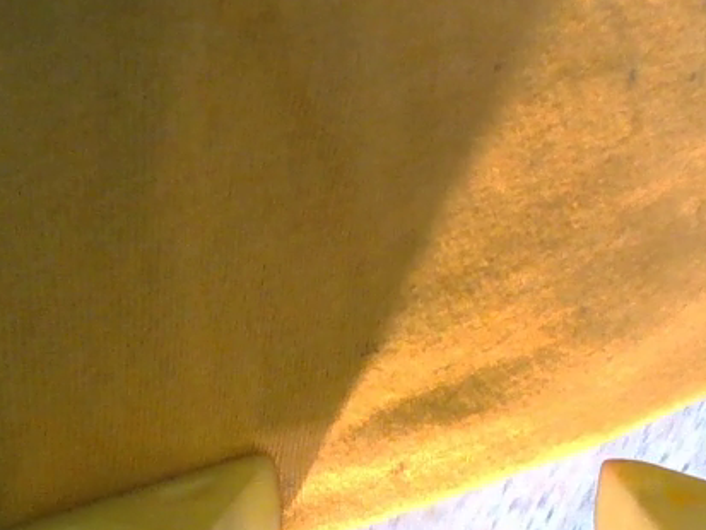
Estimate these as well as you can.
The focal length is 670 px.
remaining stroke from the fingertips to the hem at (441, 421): 1 centimeter
